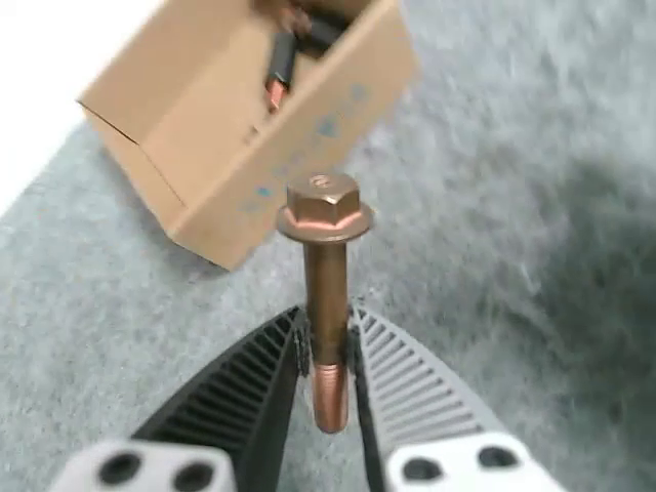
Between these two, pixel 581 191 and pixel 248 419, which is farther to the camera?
pixel 581 191

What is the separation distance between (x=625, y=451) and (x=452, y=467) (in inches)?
4.91

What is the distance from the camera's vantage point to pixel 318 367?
5.03 inches

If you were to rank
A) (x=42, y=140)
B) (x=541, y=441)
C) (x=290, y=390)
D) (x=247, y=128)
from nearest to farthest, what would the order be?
(x=290, y=390), (x=541, y=441), (x=247, y=128), (x=42, y=140)

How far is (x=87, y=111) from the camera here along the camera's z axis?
0.30m

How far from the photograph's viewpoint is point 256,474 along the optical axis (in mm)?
84

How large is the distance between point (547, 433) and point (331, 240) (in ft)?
0.41

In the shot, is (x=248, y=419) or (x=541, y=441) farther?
(x=541, y=441)

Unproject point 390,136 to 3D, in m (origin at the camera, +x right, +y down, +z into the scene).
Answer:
(0.033, -0.058, 0.248)

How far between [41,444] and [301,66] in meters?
0.28

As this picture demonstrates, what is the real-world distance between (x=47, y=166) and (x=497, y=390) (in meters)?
0.38

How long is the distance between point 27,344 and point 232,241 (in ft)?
0.59

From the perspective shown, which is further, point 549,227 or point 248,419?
point 549,227

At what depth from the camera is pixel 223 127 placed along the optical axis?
30.2 cm

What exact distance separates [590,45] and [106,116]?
283 mm

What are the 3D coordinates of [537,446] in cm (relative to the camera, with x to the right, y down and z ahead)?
(7.7, 7.4, 17.0)

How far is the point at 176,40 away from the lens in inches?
12.08

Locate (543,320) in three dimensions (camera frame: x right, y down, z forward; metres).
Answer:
(0.086, 0.030, 0.185)

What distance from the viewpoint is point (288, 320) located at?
0.420ft

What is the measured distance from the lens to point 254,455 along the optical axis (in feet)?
0.27

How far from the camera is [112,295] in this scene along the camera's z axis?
0.29m

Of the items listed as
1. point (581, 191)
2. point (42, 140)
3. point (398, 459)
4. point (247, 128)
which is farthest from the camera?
point (42, 140)

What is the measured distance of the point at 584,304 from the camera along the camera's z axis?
0.18 m
